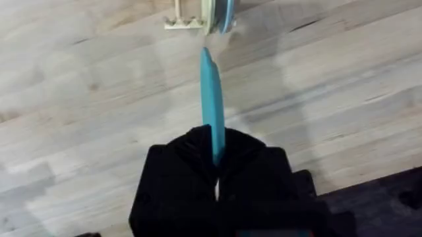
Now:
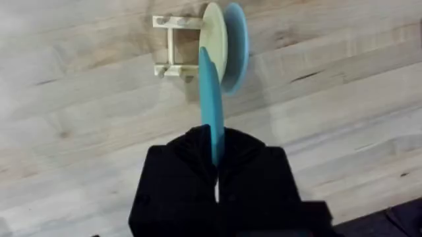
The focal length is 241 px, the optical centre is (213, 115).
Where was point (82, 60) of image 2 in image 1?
[107, 21]
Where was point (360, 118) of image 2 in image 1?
[368, 66]
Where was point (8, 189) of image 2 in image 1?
[53, 136]
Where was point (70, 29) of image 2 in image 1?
out of view
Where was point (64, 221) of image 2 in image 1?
[95, 168]
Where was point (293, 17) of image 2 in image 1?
out of view
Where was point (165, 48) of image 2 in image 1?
[173, 6]
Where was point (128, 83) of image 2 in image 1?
[144, 39]
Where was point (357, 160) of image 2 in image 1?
[371, 113]
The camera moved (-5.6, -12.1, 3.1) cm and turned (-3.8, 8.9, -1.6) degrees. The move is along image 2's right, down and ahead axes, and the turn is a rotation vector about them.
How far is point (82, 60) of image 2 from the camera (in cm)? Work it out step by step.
Match in image 1: (107, 21)
Lens distortion: small
With the camera's turn undone = (107, 21) rotated by (3.8, -8.9, 1.6) degrees = (58, -11)
Shift in y = -11 - 60 = -71 px
Pixels from centre = -11 - 115 = -126 px
Depth = (focal length · move down - pixels from centre · move ahead) / shift = (241 · (-12.1) - (-126) · 3.1) / (-71) = (-2916.1 - (-390.6)) / (-71) = -2525.5 / (-71) = 35.6 cm
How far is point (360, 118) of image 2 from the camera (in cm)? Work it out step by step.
Match in image 1: (368, 66)
Lens distortion: small
With the camera's turn undone = (368, 66) rotated by (3.8, -8.9, 1.6) degrees = (323, 57)
Shift in y = 57 - 118 = -61 px
Pixels from centre = 57 - 115 = -58 px
Depth = (focal length · move down - pixels from centre · move ahead) / shift = (241 · (-12.1) - (-58) · 3.1) / (-61) = (-2916.1 - (-179.8)) / (-61) = -2736.3 / (-61) = 44.9 cm
